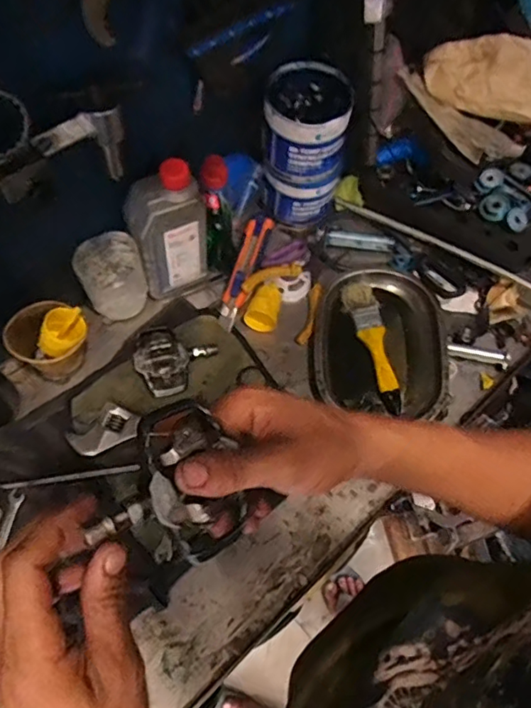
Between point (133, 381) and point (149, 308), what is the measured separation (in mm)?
113

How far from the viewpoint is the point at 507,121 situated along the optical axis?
2.362 feet

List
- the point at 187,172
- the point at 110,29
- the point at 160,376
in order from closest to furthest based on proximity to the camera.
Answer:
the point at 110,29 → the point at 187,172 → the point at 160,376

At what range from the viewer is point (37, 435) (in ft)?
1.896

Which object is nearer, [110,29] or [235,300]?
[110,29]

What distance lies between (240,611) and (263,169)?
1.678 feet

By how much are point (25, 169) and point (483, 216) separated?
0.535 meters

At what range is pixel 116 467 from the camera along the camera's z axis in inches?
22.79

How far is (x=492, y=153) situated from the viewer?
0.701 metres

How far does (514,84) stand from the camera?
2.298ft

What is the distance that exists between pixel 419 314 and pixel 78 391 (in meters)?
0.419

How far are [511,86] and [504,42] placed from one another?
55 millimetres

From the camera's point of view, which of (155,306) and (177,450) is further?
(155,306)

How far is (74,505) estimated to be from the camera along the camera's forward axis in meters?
0.566

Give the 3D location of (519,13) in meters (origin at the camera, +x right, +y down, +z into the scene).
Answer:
(0.353, -0.472, 0.739)

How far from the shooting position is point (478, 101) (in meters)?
0.721

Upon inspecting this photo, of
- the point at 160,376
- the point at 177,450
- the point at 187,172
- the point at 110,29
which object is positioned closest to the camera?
the point at 177,450

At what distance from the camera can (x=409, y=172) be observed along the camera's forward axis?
725mm

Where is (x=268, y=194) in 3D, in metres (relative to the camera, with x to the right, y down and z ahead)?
(0.004, -0.211, 0.701)

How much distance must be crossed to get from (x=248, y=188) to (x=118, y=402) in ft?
1.030

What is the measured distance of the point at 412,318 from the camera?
0.665m

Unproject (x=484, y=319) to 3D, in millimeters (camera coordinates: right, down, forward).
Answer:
(273, -43, 665)

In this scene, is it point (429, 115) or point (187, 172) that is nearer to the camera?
point (187, 172)
